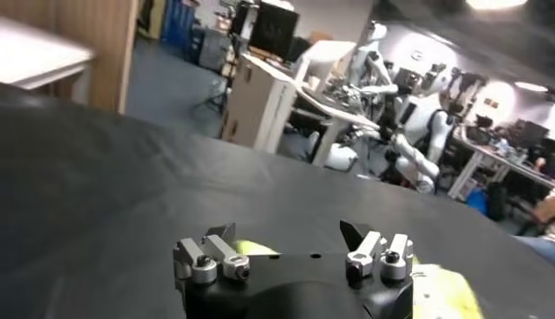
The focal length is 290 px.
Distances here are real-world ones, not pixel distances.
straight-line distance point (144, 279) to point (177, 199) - 0.4 ft.
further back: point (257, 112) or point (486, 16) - Point (486, 16).
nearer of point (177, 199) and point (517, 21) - Point (177, 199).
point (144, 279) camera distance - 0.8 ft.
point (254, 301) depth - 0.4 ft.
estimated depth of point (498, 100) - 18.0 ft.
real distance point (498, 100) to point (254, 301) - 22.8 ft.
